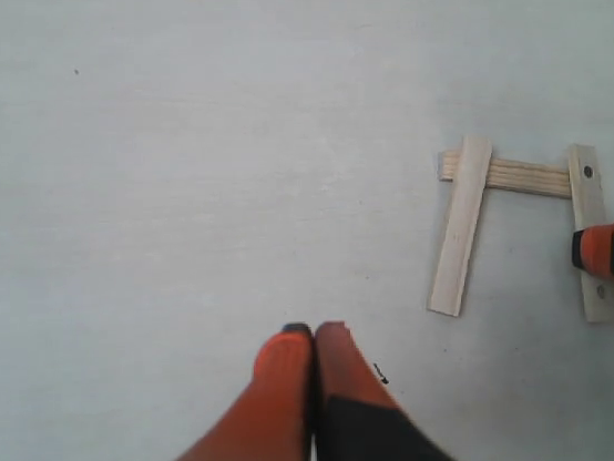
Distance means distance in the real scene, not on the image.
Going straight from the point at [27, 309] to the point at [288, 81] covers 7.6 inches.
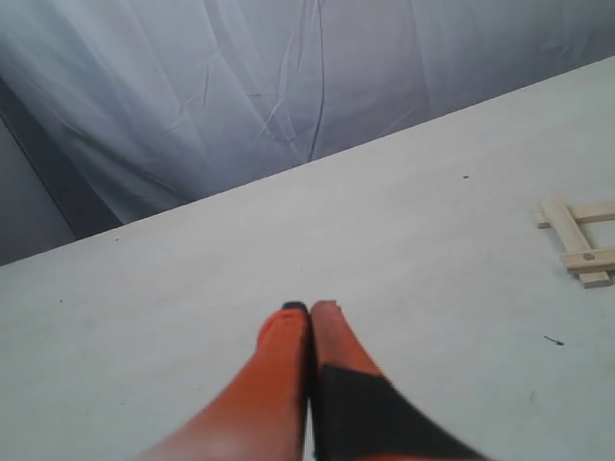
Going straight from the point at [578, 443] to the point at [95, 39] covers 28.8 inches.
